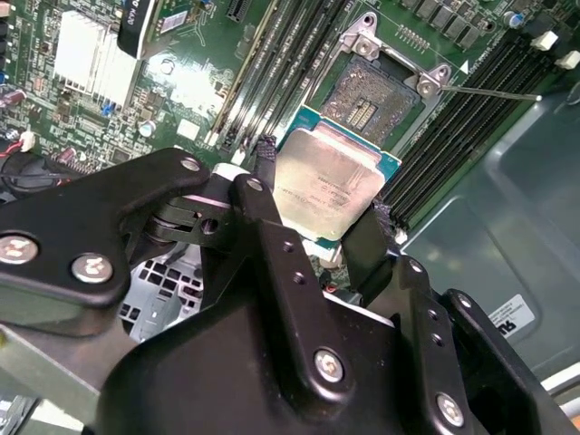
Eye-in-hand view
ok so point (245, 257) and the thin locking lever at (494, 91), which one is further away from the camera in this shot
the thin locking lever at (494, 91)
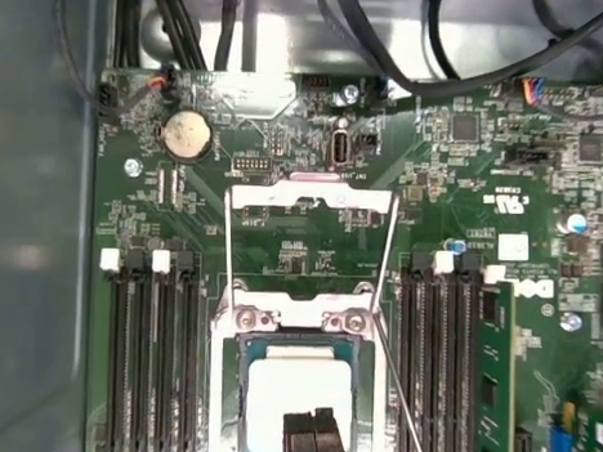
ok so point (50, 263) and point (347, 209), which one is further away from the camera in this shot
point (347, 209)
